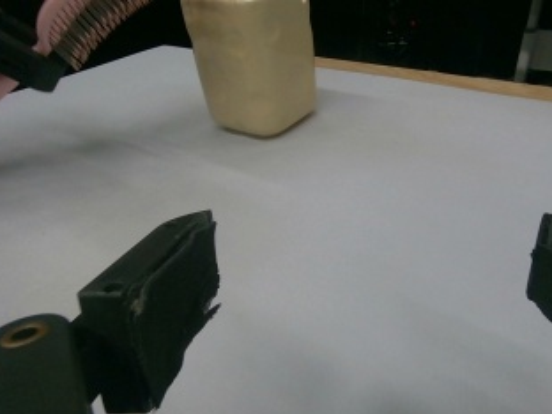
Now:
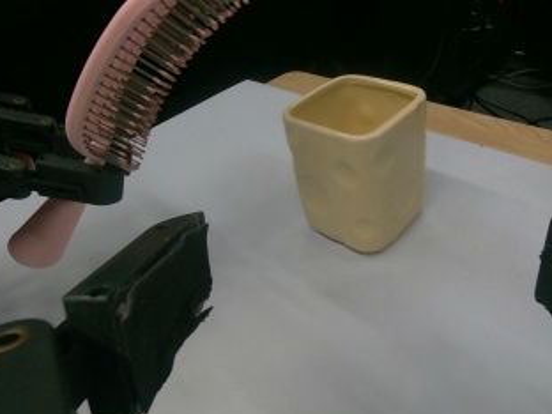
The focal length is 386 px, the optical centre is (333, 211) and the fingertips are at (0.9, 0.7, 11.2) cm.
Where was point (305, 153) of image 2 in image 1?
[202, 31]
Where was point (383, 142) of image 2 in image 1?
[267, 7]
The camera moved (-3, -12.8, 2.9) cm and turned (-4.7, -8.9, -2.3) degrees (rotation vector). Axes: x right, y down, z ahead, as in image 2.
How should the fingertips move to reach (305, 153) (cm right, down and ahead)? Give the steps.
Match in image 1: (202, 31)
Lens distortion: small
Corrected for the turn = (202, 31) rotated by (4.7, 8.9, 2.3) degrees = (270, -5)
Disparity in y = -5 - 153 = -158 px
Pixels from centre = -5 - 211 = -216 px
Depth = (focal length · move down - pixels from centre · move ahead) / disparity = (386 · (-12.8) - (-216) · 2.9) / (-158) = (-4940.8 - (-626.4)) / (-158) = -4314.4 / (-158) = 27.3 cm
Right of the camera = (x - centre x) · depth / focal length = (305 - 333) · 27.3 / 386 = -2.0 cm
Down from the camera = (y - centre y) · depth / focal length = (153 - 211) · 27.3 / 386 = -4.1 cm
From the fingertips = (right, down, depth) - fingertips = (-2.0, -4.1, 27.3) - (0.9, 0.7, 11.2) = (-2.9, -4.8, 16.1) cm
Between the fingers? no
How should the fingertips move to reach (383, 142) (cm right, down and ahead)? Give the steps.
Match in image 1: (267, 7)
Lens distortion: small
Corrected for the turn = (267, 7) rotated by (4.7, 8.9, 2.3) degrees = (335, -34)
Disparity in y = -34 - 142 = -176 px
Pixels from centre = -34 - 211 = -245 px
Depth = (focal length · move down - pixels from centre · move ahead) / disparity = (386 · (-12.8) - (-245) · 2.9) / (-176) = (-4940.8 - (-710.5)) / (-176) = -4230.3 / (-176) = 24.0 cm
Right of the camera = (x - centre x) · depth / focal length = (383 - 333) · 24.0 / 386 = 3.1 cm
Down from the camera = (y - centre y) · depth / focal length = (142 - 211) · 24.0 / 386 = -4.3 cm
From the fingertips = (right, down, depth) - fingertips = (3.1, -4.3, 24.0) - (0.9, 0.7, 11.2) = (2.2, -5.0, 12.8) cm
Between the fingers? no
